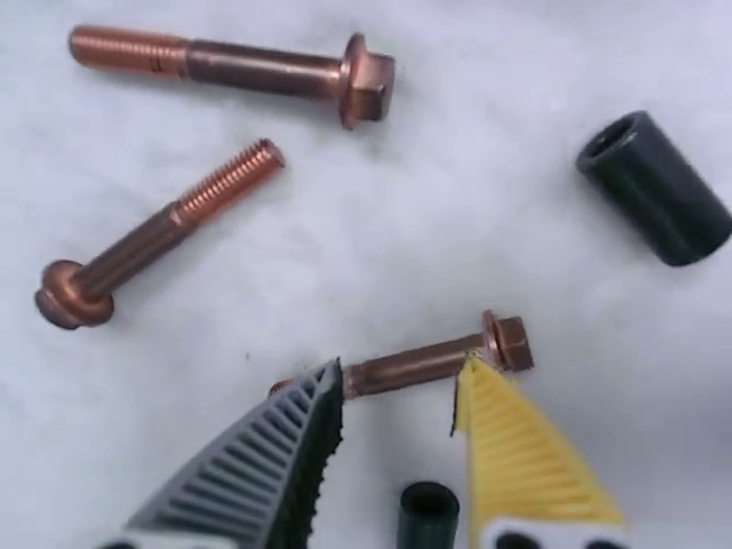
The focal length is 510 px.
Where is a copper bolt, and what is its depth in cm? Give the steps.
Location: (74, 294)
Endpoints: (41, 314), (246, 194)
Size in pixels = √((246 − 41)² + (314 − 194)²) = 238 px
Actual size ≈ 6.2 cm
Depth = focal length × actual size / size in pixels = 510 × 6.2 / 238 = 13.3 cm
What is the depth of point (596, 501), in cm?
8.0
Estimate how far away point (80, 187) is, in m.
0.136
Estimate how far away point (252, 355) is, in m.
0.149
